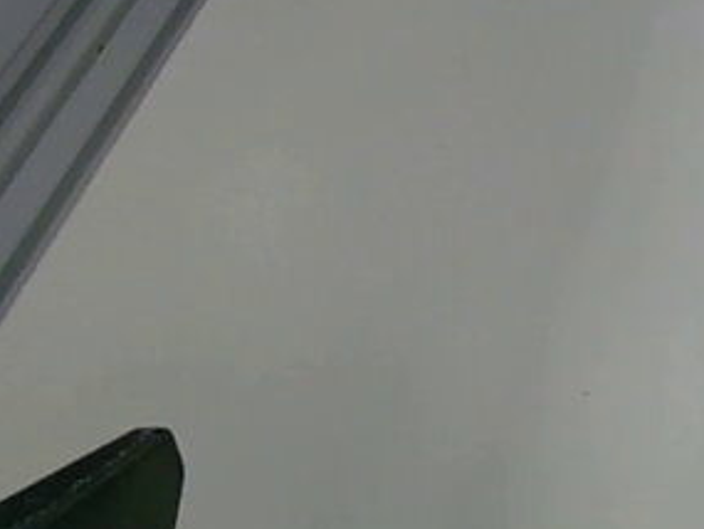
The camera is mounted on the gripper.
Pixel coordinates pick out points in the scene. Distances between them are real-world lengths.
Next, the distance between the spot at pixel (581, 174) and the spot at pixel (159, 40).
roughly 252 mm

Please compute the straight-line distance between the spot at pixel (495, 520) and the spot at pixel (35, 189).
My estimate is 284 mm.

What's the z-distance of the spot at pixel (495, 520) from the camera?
Roughly 429 mm.

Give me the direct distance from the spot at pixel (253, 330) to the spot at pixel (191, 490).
Roughly 83 mm.

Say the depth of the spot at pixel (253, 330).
469 mm.

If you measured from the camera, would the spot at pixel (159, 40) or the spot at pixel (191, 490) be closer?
The spot at pixel (191, 490) is nearer the lens.

